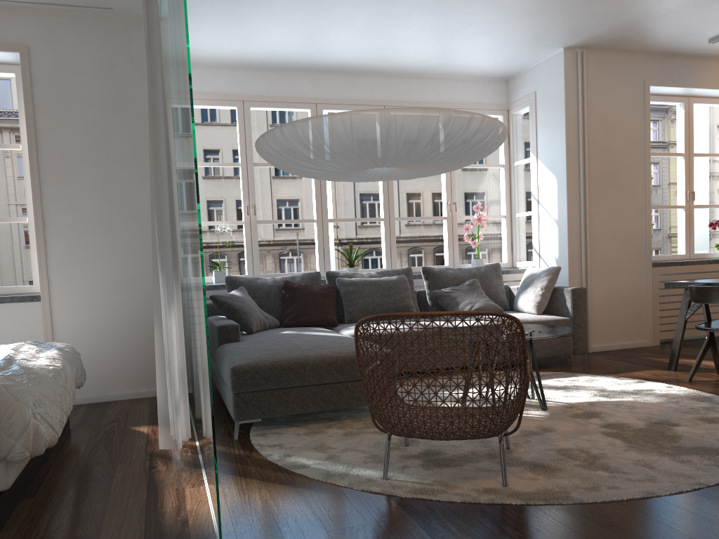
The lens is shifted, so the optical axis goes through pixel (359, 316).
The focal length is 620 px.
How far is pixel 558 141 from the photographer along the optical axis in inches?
227

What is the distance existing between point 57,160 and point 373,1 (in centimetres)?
252

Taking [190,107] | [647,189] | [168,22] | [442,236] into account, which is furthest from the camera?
[442,236]

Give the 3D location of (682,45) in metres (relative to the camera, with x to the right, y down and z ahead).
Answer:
(2.96, -2.48, 5.68)

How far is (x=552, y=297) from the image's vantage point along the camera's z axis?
5346mm

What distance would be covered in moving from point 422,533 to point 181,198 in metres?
2.00

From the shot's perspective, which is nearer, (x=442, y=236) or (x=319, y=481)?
(x=319, y=481)

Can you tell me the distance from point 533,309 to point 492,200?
5070 centimetres

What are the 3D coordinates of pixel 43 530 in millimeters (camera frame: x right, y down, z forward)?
(-1145, 777, 2252)

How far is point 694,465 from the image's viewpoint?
8.49 ft

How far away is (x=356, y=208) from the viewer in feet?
184

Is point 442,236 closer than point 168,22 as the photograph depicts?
No

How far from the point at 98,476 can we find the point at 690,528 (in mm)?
2411

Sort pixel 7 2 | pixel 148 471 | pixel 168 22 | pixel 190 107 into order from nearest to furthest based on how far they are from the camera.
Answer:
pixel 190 107
pixel 148 471
pixel 168 22
pixel 7 2

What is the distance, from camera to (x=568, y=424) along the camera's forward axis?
331 centimetres

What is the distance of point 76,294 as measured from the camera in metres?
4.49

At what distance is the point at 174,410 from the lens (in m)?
3.01

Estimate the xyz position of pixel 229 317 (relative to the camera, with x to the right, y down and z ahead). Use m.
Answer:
(-0.98, 0.01, 4.71)

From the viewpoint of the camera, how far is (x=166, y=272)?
298 centimetres

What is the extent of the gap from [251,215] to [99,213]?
1.55 meters

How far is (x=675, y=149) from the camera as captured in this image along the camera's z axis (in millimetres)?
55156

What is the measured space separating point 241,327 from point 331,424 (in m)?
1.45

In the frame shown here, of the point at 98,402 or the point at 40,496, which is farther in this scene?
the point at 98,402
